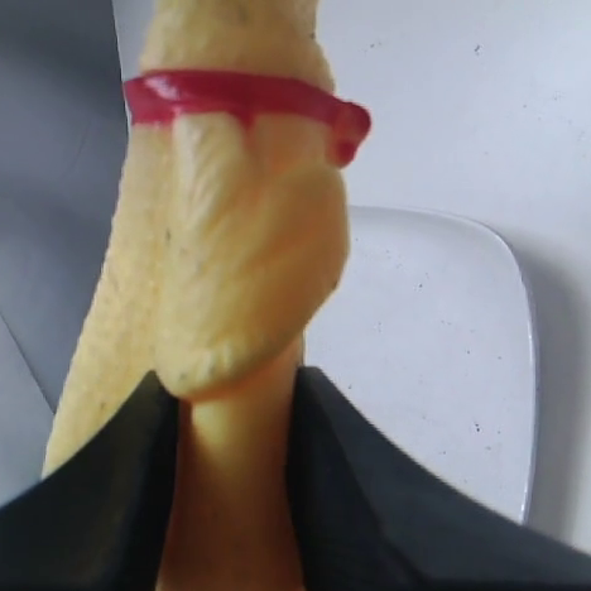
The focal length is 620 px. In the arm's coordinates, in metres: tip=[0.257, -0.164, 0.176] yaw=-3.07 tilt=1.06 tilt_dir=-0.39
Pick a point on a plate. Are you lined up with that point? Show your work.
Plate: pixel (423, 335)
Going straight down, the gripper lands: right of the picture
Offset right in the picture ≈ -0.122 m
Offset up in the picture ≈ 0.008 m
Picture right, in the arm's axes = (cos(yaw), sin(yaw)) = (cos(-3.07), sin(-3.07)) = (-0.997, -0.072)
Picture up, in the arm's axes = (-sin(yaw), cos(yaw)) = (0.072, -0.997)
Move = offset right × picture right + offset up × picture up = -0.122 × (-0.997, -0.072) + 0.008 × (0.072, -0.997) = (0.122, 0.001) m
Target = tip + move = (0.257, -0.164) + (0.122, 0.001) = (0.379, -0.163) m
Distance to move = √(0.122² + 0.001²) = 0.122 m
Lined up (within 0.02 m)? 0.122 ≥ 0.02, so no
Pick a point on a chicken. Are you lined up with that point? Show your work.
Chicken: pixel (229, 245)
Going straight down, the gripper lands: right of the picture
Offset right in the picture ≈ 0.014 m (measured parallel to the ground, though from here the point appears left of the landing spot)
Offset up in the picture ≈ 0.036 m
Picture right, in the arm's axes = (cos(yaw), sin(yaw)) = (cos(-3.07), sin(-3.07)) = (-0.997, -0.072)
Picture up, in the arm's axes = (-sin(yaw), cos(yaw)) = (0.072, -0.997)
Move = offset right × picture right + offset up × picture up = 0.014 × (-0.997, -0.072) + 0.036 × (0.072, -0.997) = (-0.011, -0.037) m
Target = tip + move = (0.257, -0.164) + (-0.011, -0.037) = (0.246, -0.201) m
Distance to move = √((-0.011)² + (-0.037)²) = 0.039 m
Lined up (within 0.02 m)? 0.039 ≥ 0.02, so no
